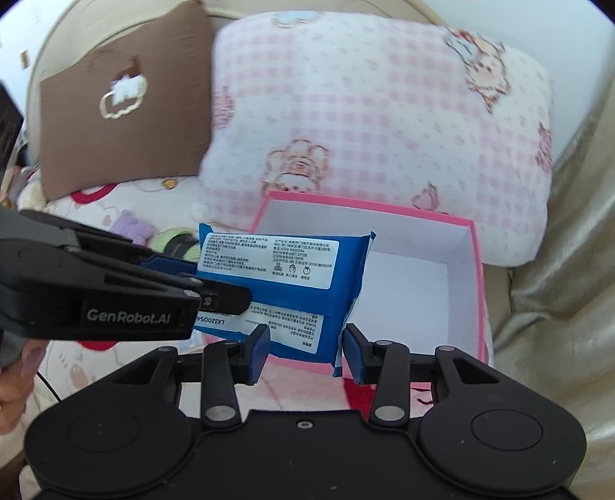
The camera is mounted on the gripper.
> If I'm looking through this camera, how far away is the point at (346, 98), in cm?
36 cm
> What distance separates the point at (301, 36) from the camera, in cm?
33 cm
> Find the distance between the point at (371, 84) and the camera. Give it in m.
0.34 m
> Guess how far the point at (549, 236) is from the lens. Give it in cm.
49 cm
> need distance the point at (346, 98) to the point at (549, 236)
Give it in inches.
22 in
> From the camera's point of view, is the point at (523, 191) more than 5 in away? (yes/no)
yes
